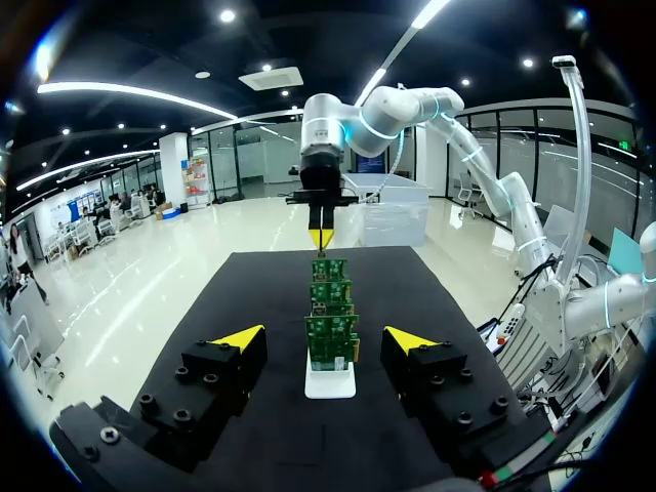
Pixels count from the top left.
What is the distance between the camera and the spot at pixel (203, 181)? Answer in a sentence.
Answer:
The estimated depth of the spot at pixel (203, 181) from the camera is 472 cm.
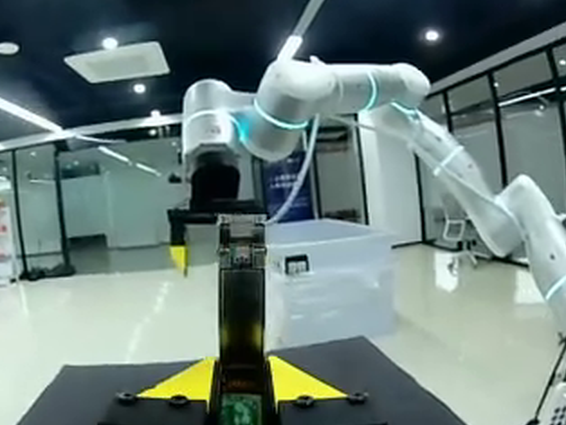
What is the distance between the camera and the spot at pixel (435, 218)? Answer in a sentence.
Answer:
The estimated depth of the spot at pixel (435, 218) from the camera is 571 cm.
